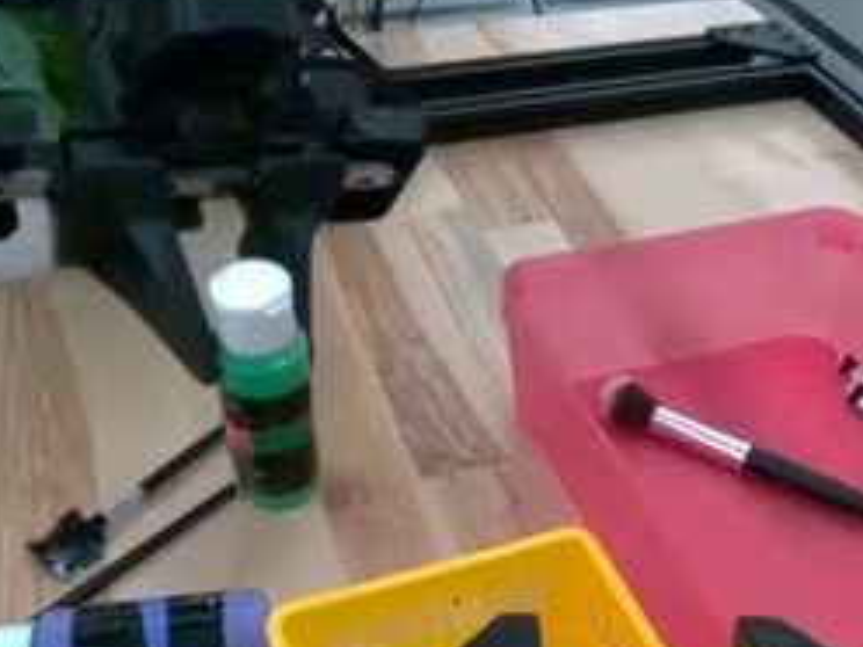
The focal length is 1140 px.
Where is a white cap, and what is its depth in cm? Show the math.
Position in the image: (248, 286)
Edge pixels: (244, 259), (258, 352)
Apparent size = sqrt((258 - 244)^2 + (352 - 259)^2) = 94 px
Actual size: about 3.3 cm
Depth = focal length * actual size / apparent size = 1140 * 3.3 / 94 = 40.0 cm
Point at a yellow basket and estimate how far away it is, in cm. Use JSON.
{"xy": [367, 638], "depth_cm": 37.5}
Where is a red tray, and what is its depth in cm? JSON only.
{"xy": [715, 311], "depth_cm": 55.4}
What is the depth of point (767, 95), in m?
0.789
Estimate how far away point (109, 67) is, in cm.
39.6
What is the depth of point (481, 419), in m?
0.523
